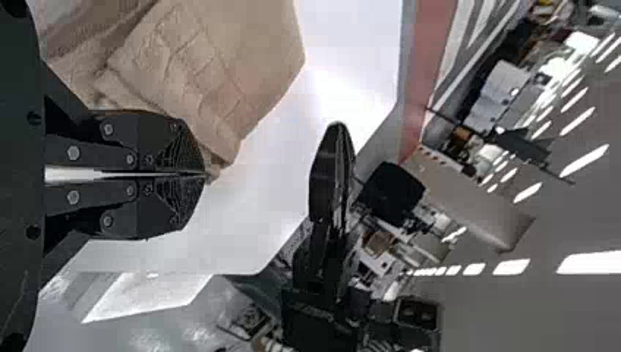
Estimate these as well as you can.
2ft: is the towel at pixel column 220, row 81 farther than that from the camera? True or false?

false

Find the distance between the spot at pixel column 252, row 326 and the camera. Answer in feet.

approx. 10.8ft

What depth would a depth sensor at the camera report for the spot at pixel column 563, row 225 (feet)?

approx. 15.4ft

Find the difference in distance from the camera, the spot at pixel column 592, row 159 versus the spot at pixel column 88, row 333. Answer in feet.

approx. 11.4ft

